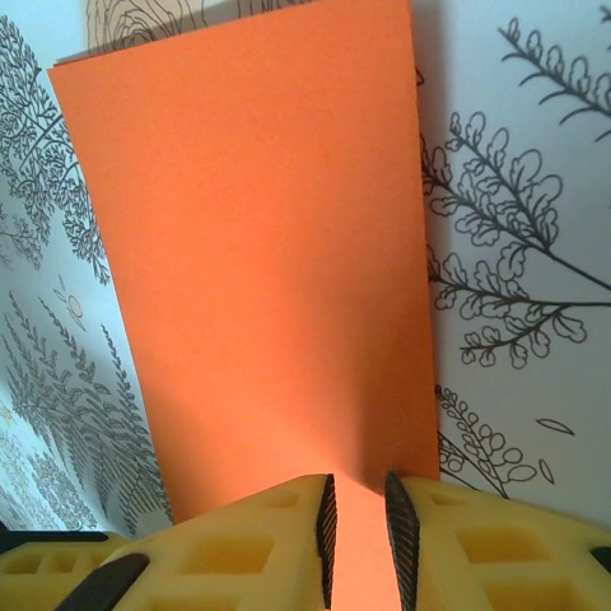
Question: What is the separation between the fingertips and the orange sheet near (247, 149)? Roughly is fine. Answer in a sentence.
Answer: The distance from the fingertips to the orange sheet near (247, 149) is 7 cm.

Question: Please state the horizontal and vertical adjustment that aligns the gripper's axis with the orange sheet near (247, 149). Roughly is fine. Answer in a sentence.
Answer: To center the orange sheet near (247, 149) on the tool axis, the gripper moves 2 cm to the left and 6 cm up.

